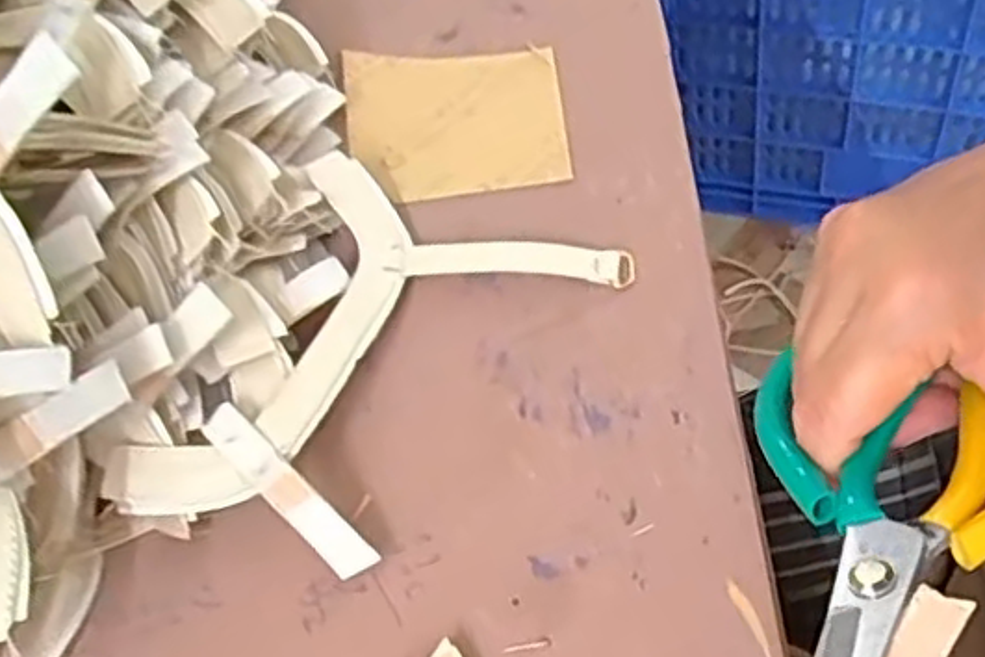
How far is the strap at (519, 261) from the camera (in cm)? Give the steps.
Endpoints: (406, 255), (635, 269)
Physical span ≈ 8.8 cm
Span in the image = √((635 - 406)² + (269 - 255)²) = 229 px
Focal length ≈ 1040 px
Depth = focal length · physical span / span in the image = 1040 · 8.8 / 229 = 40.0 cm
